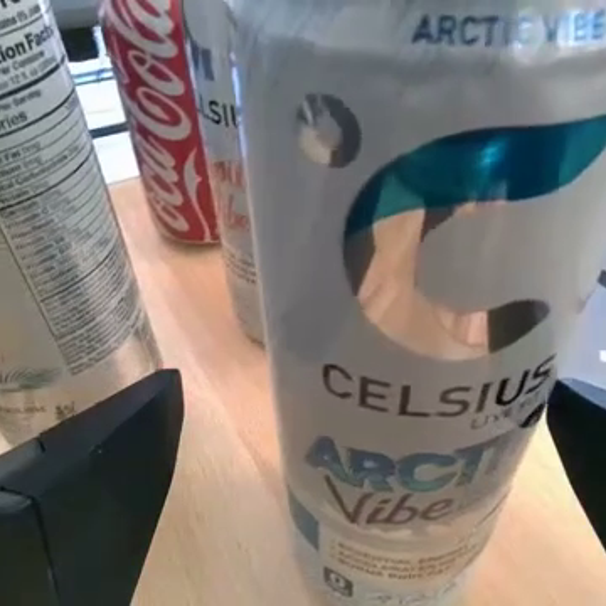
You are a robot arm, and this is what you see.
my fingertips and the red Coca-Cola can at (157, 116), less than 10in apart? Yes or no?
yes
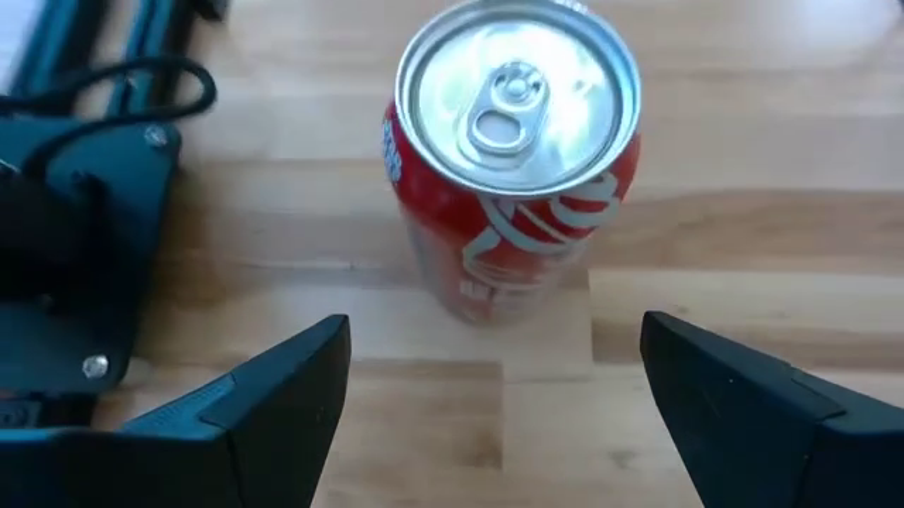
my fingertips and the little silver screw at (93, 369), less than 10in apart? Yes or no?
yes
